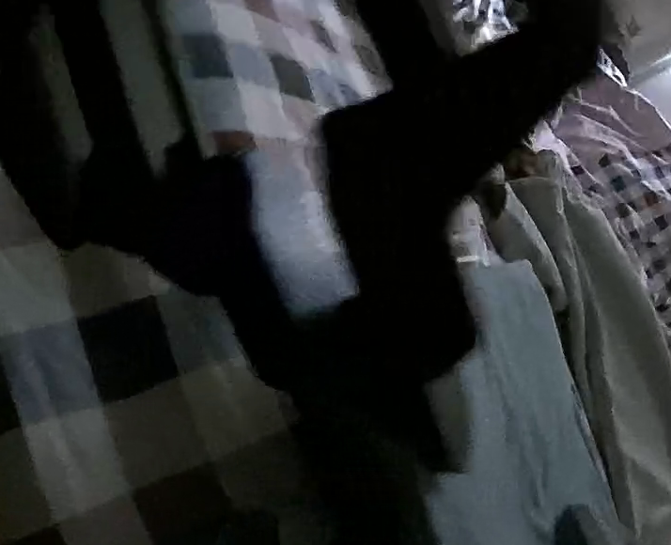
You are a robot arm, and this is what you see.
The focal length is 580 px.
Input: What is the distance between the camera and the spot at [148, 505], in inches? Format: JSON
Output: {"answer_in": 5.2}
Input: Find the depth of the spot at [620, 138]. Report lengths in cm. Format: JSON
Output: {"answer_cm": 96.0}
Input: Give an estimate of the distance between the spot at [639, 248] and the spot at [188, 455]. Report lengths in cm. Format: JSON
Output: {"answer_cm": 93.9}
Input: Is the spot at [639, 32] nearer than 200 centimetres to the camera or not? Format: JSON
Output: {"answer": true}
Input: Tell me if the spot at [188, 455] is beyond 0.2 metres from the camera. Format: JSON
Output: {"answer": false}
